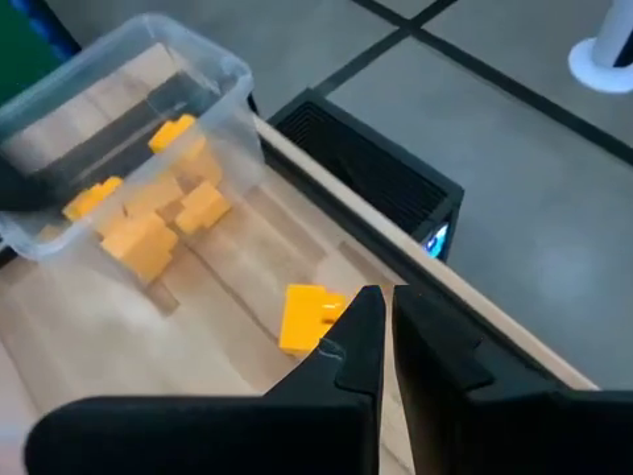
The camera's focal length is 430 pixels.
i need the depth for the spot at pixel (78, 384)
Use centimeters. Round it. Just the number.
46
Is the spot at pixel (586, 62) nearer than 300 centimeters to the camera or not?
yes
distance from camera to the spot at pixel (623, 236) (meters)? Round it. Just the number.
1.27
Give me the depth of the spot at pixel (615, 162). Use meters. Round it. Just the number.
1.39
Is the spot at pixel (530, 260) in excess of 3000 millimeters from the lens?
no
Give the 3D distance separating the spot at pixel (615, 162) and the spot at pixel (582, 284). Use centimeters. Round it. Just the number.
49
